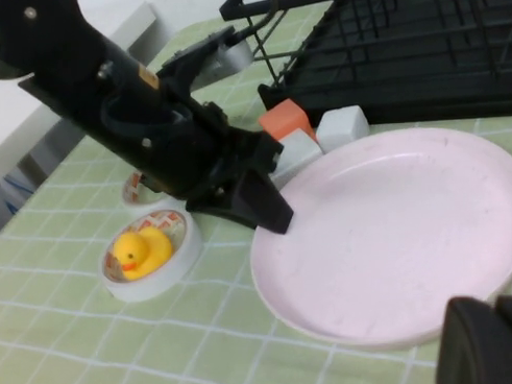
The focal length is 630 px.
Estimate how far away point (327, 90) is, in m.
0.565
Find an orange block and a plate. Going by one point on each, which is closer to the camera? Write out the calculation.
Orange block: at (285, 121), depth ≈ 53.6 cm
Plate: at (394, 234), depth ≈ 43.8 cm
Comparison: 43.8 < 53.6
Closer to the camera: plate
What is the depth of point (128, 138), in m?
0.403
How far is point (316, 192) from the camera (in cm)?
50.2
